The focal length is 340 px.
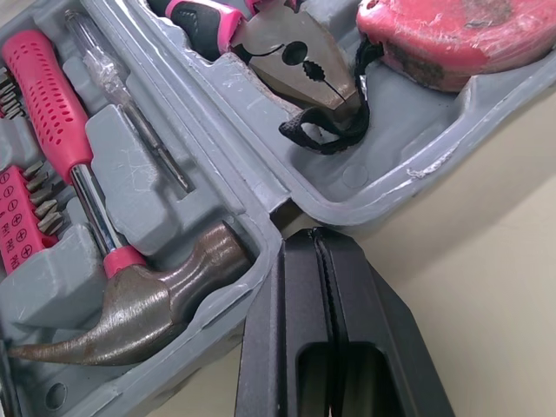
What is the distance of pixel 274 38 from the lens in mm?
118

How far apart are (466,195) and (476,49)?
0.127 feet

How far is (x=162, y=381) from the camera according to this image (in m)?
0.086

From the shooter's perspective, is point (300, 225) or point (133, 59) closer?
point (300, 225)

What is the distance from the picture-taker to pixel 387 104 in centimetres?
10.7

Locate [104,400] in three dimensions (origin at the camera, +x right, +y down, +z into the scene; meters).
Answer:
(-0.045, 0.049, 0.086)

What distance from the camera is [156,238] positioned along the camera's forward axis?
0.347 feet

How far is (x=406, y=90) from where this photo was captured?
106mm

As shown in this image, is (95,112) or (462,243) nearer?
(462,243)

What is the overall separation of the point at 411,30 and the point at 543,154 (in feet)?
0.166

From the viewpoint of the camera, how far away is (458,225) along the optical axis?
94 millimetres

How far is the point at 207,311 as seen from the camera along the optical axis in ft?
0.289

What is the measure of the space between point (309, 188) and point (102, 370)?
83 millimetres

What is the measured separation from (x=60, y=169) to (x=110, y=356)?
7.6 cm

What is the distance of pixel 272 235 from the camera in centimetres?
8.9

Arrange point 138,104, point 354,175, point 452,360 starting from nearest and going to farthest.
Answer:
point 452,360 < point 354,175 < point 138,104

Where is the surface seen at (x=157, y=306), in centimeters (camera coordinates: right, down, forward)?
(-3.4, 2.7, 9.3)

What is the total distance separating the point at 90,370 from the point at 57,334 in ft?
0.058

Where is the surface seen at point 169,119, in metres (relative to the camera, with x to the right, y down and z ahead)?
(-0.038, -0.030, 0.116)

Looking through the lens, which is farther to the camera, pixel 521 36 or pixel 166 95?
pixel 166 95

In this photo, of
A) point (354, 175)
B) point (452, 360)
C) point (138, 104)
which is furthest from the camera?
point (138, 104)

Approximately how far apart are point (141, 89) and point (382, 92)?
3.52 inches

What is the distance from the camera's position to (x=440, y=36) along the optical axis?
9.3cm
